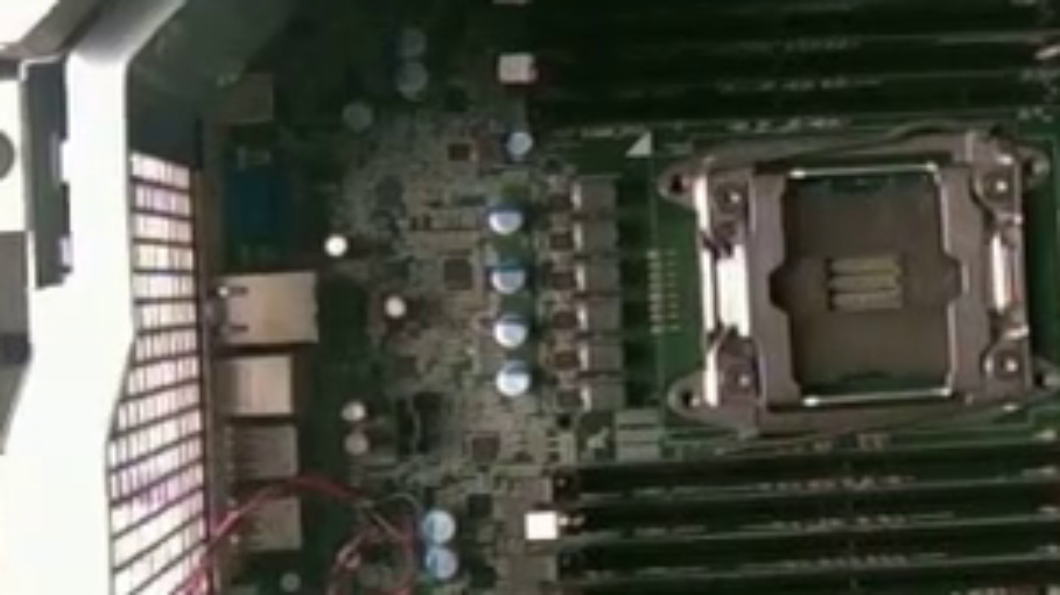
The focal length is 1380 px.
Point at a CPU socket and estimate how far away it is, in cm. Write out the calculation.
Position in the image: (862, 257)
Opposite edges: (705, 290), (1023, 273)
Span in the image = sqrt((1023 - 705)^2 + (290 - 273)^2) = 318 px
Actual span: about 8.3 cm
Depth = focal length * actual span / span in the image = 1380 * 8.3 / 318 = 36.0 cm
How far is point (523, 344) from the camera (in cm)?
35.6
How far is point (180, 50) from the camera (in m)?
0.258
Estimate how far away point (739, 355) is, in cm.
35.4
